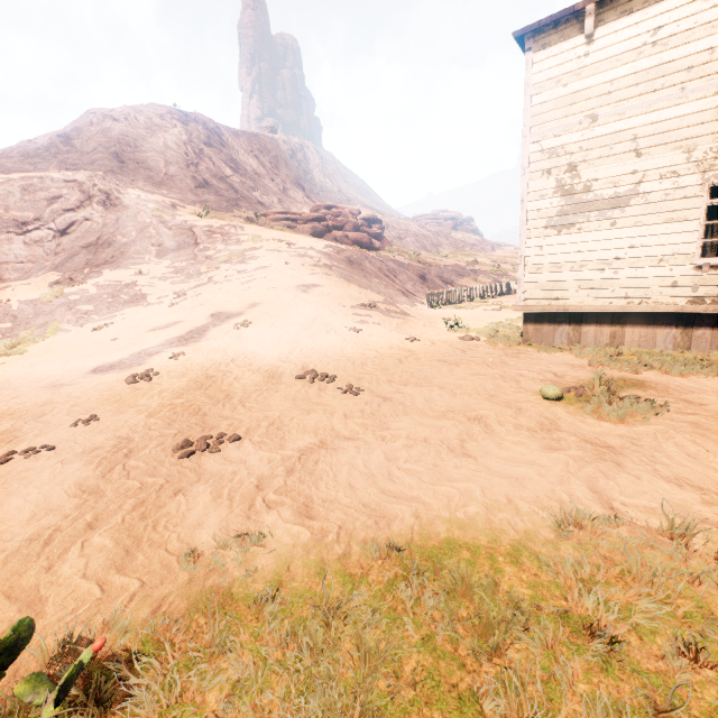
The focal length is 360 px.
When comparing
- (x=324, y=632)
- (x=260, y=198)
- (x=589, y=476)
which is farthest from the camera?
(x=260, y=198)

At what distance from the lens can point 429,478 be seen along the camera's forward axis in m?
3.61

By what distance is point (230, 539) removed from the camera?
2732mm

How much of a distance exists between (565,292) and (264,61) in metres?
96.7

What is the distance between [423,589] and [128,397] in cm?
643

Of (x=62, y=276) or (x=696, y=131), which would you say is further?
(x=62, y=276)

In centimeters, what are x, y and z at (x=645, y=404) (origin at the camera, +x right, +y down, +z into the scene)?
(392, 62, 491)

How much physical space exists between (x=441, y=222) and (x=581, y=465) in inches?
2767

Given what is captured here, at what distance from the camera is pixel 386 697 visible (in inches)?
67.1

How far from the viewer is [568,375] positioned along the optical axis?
6.72m

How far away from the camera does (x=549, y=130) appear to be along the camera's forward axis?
8.21 meters

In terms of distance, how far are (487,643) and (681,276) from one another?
28.3ft

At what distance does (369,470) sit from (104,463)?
122 inches

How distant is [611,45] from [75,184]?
30043mm

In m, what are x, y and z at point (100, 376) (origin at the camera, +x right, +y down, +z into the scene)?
(-6.00, 0.40, 8.34)

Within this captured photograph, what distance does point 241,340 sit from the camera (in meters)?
10.2

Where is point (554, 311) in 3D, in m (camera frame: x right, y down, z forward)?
(4.81, -1.17, 8.82)

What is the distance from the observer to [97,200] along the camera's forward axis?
2397 cm

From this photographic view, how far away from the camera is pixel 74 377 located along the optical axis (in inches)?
332

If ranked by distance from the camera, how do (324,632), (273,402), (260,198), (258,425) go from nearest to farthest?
(324,632) < (258,425) < (273,402) < (260,198)

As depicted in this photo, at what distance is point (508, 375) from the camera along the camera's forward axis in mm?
6965

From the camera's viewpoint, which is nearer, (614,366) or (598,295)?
(614,366)
